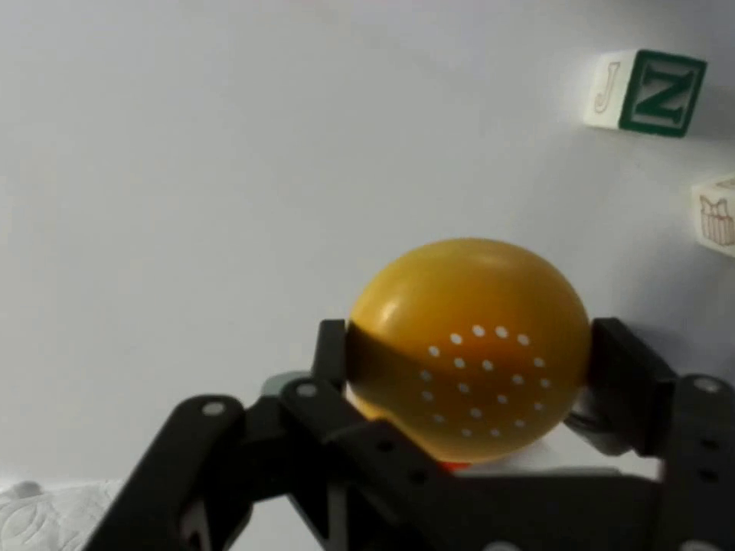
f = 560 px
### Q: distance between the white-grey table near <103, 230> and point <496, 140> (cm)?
17.5

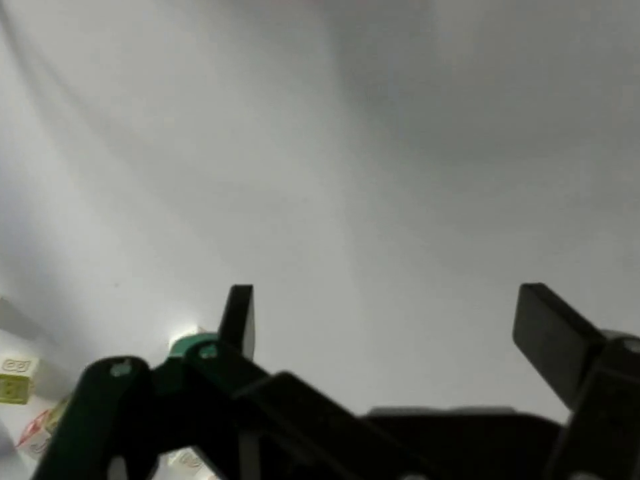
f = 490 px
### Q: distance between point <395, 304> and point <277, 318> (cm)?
12.1

